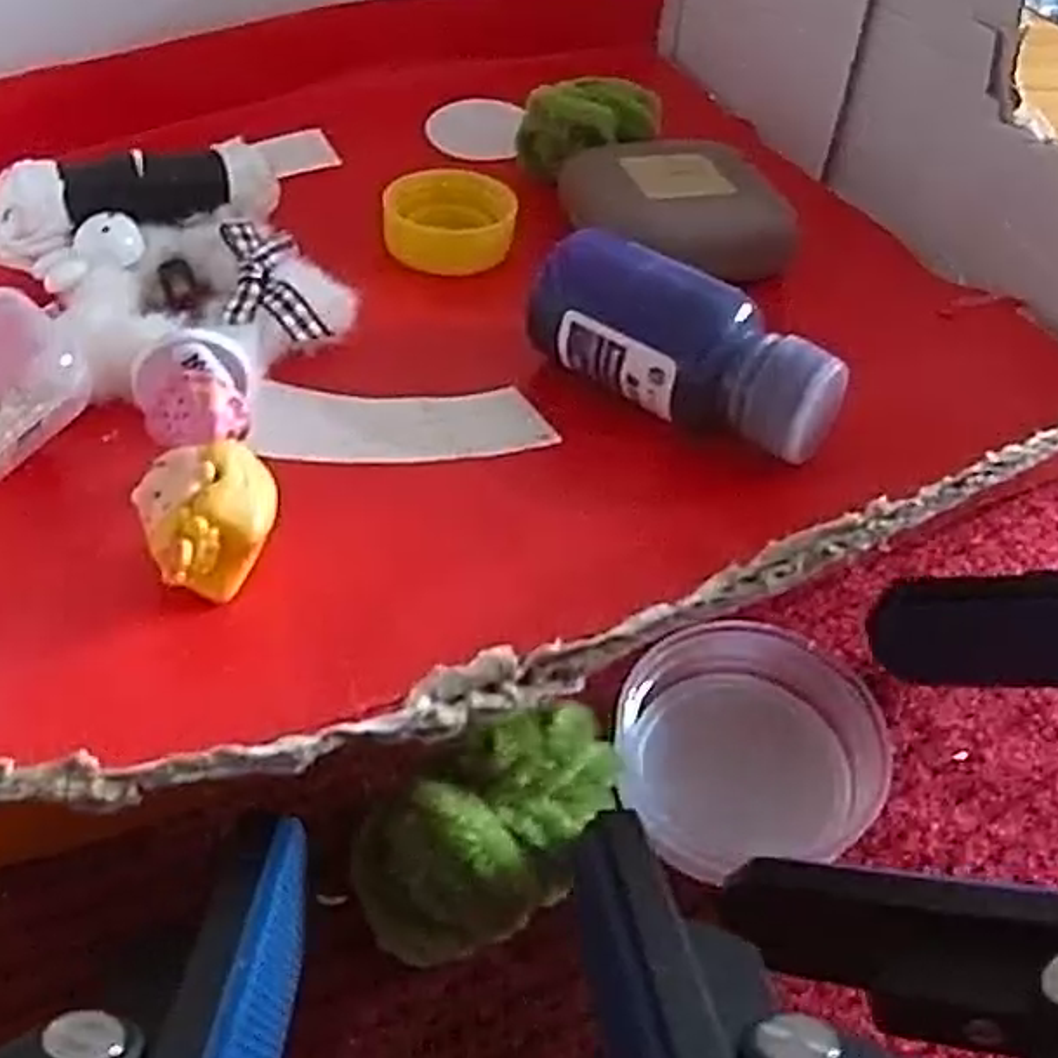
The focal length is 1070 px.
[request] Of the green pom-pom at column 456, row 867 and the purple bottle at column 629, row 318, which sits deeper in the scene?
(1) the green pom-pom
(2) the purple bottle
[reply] (2)
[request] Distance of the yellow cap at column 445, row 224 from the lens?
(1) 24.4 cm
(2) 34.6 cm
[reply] (1)
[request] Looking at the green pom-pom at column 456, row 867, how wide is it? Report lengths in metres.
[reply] 0.020 m
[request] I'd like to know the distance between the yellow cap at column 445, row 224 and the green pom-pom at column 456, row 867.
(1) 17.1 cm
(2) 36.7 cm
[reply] (1)
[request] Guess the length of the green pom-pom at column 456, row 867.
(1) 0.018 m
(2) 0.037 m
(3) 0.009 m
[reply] (2)
